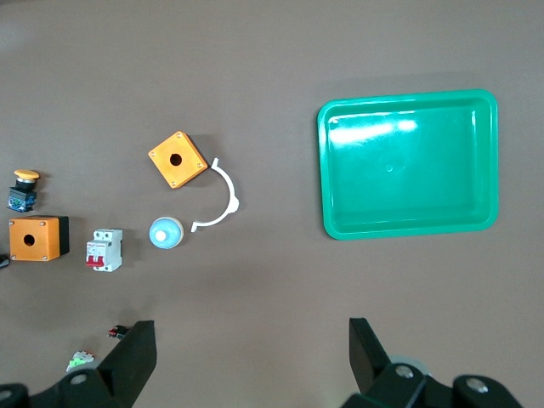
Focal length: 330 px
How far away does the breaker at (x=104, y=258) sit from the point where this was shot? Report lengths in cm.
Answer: 60 cm.
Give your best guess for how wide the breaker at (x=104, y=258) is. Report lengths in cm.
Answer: 6 cm.
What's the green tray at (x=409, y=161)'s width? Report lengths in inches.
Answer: 13 in.
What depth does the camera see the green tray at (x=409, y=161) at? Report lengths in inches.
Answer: 25 in.
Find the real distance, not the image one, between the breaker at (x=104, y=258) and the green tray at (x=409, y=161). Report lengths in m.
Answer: 0.61 m.
